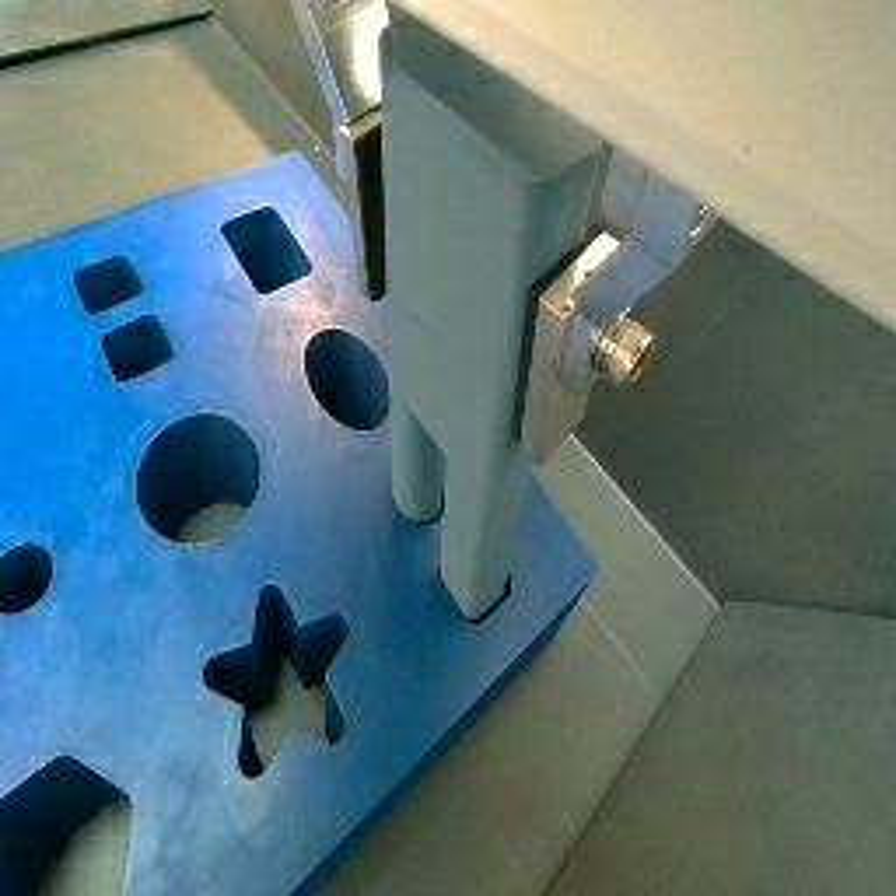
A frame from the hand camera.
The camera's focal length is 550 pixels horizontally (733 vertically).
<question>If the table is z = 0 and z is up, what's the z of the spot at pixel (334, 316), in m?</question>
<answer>0.050 m</answer>
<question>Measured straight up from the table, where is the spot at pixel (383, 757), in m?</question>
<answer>0.051 m</answer>
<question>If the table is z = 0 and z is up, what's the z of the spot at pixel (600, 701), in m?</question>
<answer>0.000 m</answer>
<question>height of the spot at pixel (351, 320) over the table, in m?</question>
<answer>0.050 m</answer>
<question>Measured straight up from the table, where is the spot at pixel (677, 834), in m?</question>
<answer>0.028 m</answer>
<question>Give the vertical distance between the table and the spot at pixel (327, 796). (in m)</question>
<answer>0.051 m</answer>
